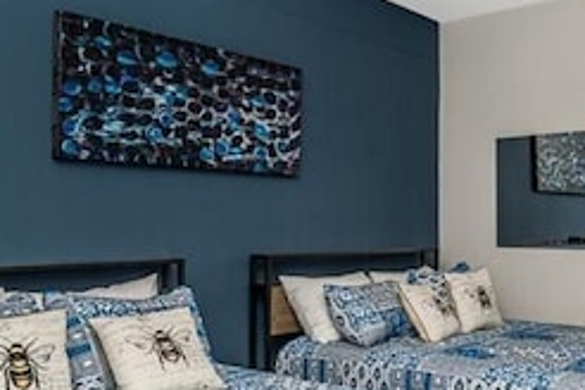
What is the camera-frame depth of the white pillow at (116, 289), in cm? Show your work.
Edges: (80, 293), (159, 274)
True size across the view ≈ 35.2 cm
Size in pixels = sqrt((159 - 80)^2 + (293 - 274)^2) = 81 px
Focal length ≈ 720 px
Depth = focal length * true size / size in pixels = 720 * 35.2 / 81 = 312.9 cm
